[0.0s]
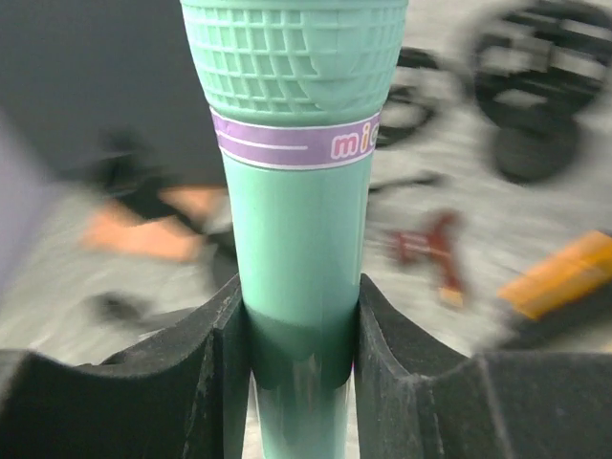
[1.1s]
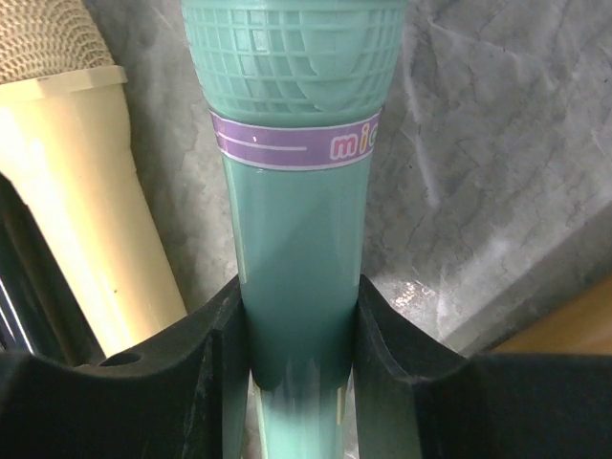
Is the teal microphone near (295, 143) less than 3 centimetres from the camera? No.
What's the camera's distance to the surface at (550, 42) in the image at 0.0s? 27.4 centimetres.
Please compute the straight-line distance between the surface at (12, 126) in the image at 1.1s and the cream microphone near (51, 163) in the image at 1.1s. 1.3 centimetres.
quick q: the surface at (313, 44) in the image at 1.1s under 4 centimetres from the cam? No.
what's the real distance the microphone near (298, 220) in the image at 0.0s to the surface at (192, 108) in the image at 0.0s 43.6 centimetres.
